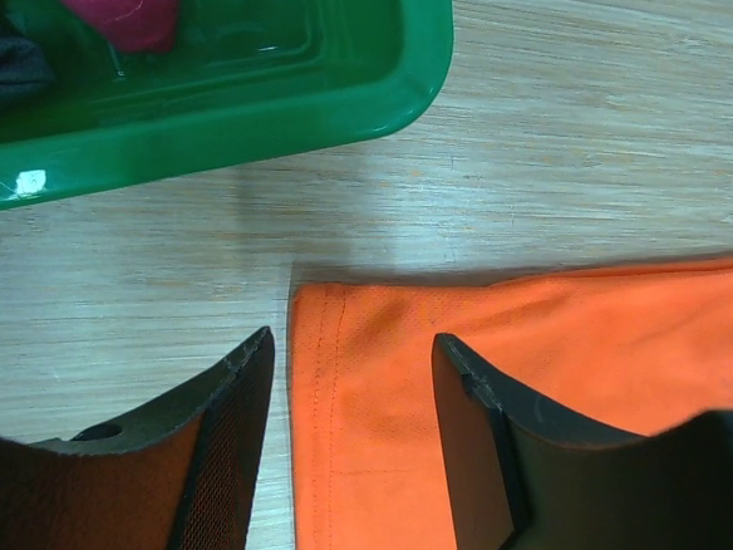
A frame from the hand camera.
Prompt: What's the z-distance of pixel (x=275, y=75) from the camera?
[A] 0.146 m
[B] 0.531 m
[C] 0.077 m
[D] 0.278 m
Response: A

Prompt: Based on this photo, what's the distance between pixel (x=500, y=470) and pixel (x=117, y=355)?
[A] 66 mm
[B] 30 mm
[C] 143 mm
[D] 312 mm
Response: C

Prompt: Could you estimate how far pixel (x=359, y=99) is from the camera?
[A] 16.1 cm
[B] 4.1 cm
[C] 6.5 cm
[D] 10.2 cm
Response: D

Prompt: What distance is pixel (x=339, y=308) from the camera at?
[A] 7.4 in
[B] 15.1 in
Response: A

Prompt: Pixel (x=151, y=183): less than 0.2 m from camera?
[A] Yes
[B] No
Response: A

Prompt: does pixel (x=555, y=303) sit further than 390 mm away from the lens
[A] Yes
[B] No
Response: B

